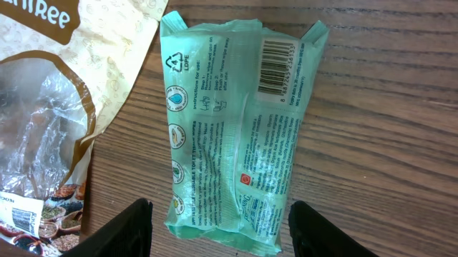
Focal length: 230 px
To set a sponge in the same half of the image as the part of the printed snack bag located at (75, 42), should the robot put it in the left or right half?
left

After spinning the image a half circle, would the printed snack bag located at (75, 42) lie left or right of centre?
right

